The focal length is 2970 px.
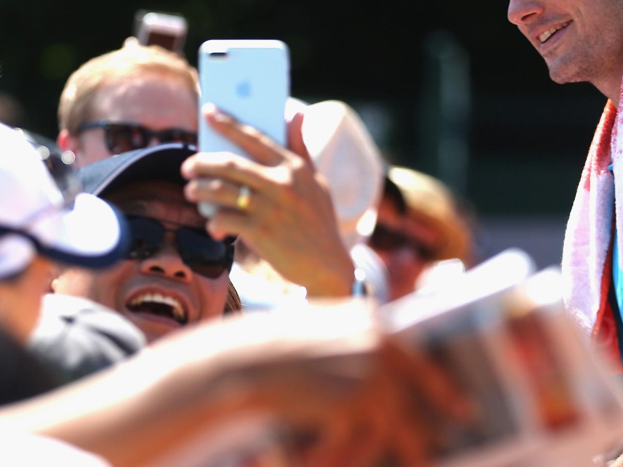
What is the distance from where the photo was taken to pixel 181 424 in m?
2.69

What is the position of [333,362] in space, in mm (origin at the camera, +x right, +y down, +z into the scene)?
(19, 115, 2629)

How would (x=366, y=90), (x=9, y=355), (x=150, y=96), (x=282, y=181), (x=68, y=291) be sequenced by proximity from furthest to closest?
(x=366, y=90) > (x=150, y=96) > (x=68, y=291) > (x=282, y=181) > (x=9, y=355)

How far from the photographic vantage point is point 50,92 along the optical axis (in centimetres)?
2460

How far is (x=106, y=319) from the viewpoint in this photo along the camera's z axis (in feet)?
13.2

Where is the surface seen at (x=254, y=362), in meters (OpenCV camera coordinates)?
(-0.05, 0.11, 2.62)

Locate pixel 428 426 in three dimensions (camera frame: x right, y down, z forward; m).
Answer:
(0.10, 0.17, 2.65)

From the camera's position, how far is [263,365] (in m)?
2.62

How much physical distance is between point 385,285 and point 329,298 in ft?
23.0

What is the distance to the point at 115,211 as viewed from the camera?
480 cm

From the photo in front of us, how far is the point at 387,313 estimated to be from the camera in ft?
9.13

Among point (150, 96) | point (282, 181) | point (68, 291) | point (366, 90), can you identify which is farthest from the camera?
point (366, 90)

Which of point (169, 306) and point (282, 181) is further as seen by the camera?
point (169, 306)

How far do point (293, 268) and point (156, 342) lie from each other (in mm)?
1669

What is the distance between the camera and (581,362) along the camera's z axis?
267cm

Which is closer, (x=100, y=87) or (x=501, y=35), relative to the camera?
(x=100, y=87)

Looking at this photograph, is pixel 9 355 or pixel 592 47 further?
pixel 592 47

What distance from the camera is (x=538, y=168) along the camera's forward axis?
26.7 meters

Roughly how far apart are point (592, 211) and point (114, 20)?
25430 mm

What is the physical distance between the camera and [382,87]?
3449 centimetres

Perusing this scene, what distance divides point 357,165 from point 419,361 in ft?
21.5

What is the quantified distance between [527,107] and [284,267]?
23166 mm
